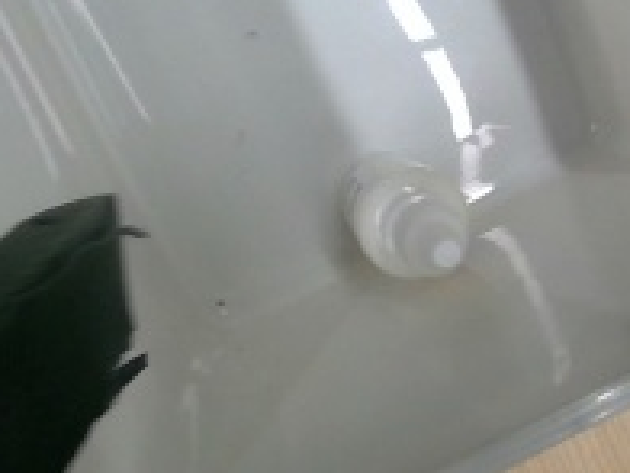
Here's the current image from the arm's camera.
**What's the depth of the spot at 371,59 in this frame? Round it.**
approximately 9 in

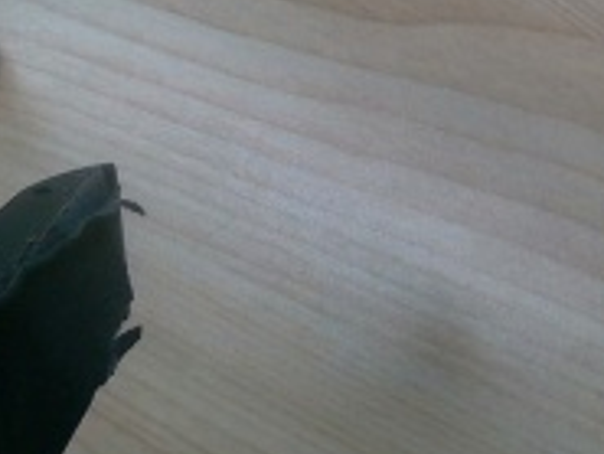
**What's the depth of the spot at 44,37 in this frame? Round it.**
approximately 6 in

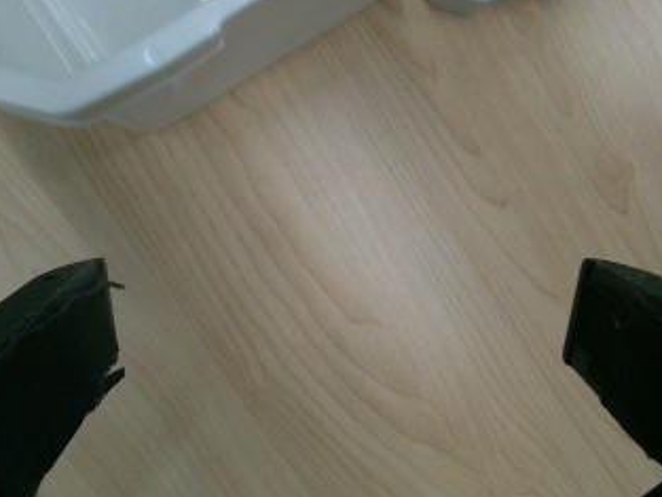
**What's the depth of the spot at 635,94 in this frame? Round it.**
approximately 11 in

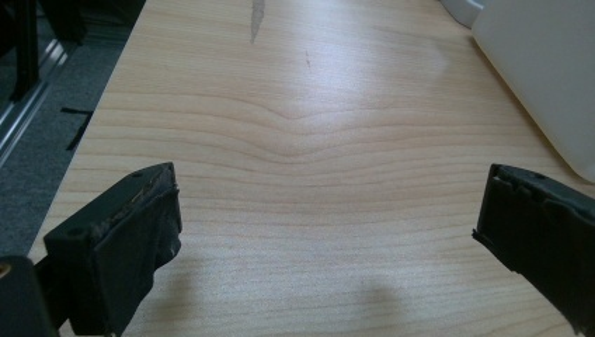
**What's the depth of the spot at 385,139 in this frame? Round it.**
approximately 6 in

